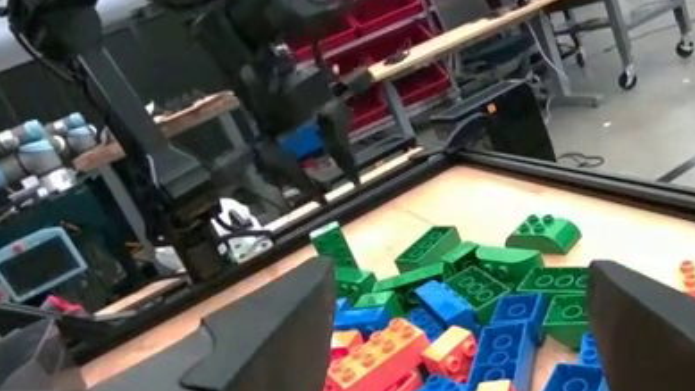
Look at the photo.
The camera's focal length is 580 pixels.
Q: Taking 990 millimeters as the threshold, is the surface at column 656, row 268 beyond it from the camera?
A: no
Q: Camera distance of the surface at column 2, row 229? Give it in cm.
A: approx. 256.6 centimeters
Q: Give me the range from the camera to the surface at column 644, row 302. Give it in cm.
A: approx. 8.3 centimeters
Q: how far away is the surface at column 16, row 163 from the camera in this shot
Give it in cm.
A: approx. 263.8 centimeters
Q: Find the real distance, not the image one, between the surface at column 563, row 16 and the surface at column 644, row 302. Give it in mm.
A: approx. 5156 millimeters
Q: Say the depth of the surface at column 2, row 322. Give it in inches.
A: approx. 27.4 inches
